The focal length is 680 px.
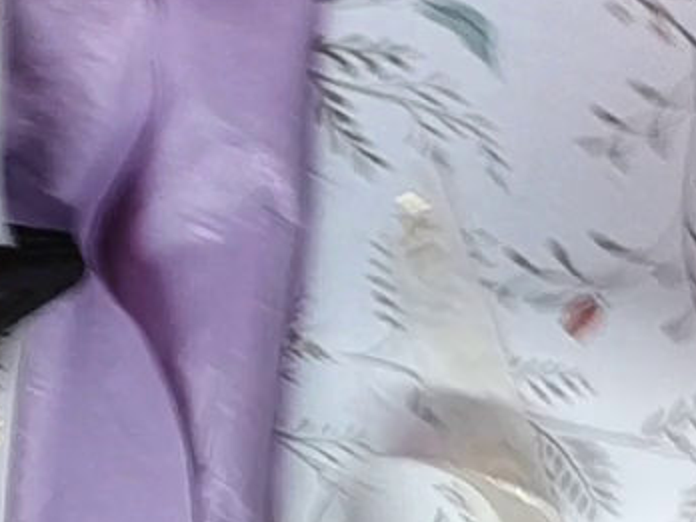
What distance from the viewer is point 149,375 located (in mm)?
182

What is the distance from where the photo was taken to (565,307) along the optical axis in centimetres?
15.7

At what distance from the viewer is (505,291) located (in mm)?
162

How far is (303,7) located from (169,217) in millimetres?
67

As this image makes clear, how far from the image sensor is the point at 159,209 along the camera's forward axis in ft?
0.591

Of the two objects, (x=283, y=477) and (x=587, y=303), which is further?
(x=283, y=477)

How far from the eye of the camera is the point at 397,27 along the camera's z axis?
0.169 m

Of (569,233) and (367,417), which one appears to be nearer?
(569,233)

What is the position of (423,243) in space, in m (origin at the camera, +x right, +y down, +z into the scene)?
(0.019, -0.005, 0.170)

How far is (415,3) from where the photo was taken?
167 mm

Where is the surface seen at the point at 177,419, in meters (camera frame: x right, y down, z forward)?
(-0.046, 0.042, 0.175)

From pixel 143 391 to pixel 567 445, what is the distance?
0.378ft

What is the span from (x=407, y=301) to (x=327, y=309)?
0.023 m

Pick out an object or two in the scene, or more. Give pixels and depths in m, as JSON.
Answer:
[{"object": "paper", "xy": [159, 261], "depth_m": 0.182}]

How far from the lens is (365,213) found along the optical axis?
17.6cm

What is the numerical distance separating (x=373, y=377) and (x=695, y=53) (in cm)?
11.5

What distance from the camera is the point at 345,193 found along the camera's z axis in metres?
0.178

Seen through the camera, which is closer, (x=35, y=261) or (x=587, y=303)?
(x=587, y=303)
